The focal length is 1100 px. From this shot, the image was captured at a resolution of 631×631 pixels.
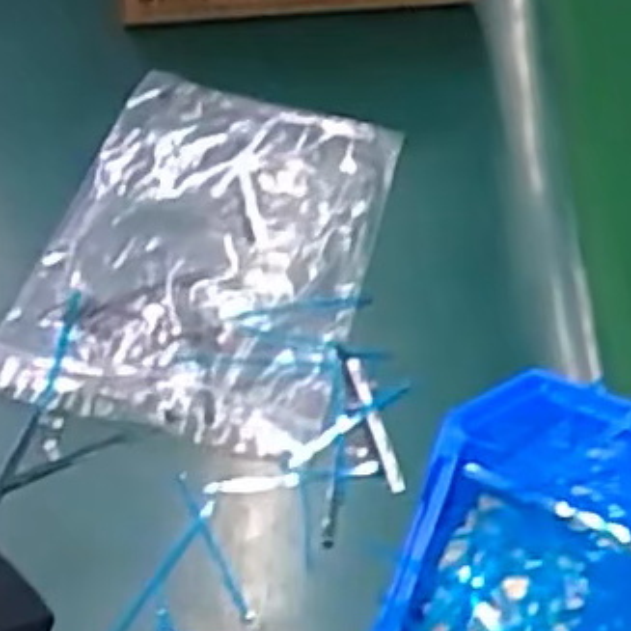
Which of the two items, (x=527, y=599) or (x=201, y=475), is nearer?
(x=527, y=599)

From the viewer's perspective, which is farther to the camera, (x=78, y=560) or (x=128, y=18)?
(x=128, y=18)

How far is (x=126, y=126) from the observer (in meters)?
0.52

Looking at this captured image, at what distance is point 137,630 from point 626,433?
0.17 metres

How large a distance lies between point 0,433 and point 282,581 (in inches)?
4.60

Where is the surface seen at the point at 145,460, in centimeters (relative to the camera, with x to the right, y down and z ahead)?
(-6.1, 5.2, 41.5)

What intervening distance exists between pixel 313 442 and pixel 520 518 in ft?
0.27

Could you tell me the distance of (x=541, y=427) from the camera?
0.37 meters

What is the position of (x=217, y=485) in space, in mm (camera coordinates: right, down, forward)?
(-35, 60, 408)

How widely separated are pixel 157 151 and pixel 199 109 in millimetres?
40

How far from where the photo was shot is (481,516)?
1.284 feet

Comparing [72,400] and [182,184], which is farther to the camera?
[182,184]

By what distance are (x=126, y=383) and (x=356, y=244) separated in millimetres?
128

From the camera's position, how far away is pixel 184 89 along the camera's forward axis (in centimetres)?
54.0

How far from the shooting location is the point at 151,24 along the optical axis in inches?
22.77

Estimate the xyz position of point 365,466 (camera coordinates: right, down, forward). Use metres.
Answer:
(0.019, 0.055, 0.415)

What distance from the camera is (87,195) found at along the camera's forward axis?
0.50 meters

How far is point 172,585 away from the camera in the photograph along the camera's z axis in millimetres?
380

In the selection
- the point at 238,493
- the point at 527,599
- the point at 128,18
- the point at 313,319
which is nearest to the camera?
the point at 527,599

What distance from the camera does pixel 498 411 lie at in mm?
369

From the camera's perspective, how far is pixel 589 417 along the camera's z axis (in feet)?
1.16

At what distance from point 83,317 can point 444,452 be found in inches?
6.22

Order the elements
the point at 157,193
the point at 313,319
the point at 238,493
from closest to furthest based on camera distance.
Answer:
the point at 238,493 < the point at 313,319 < the point at 157,193
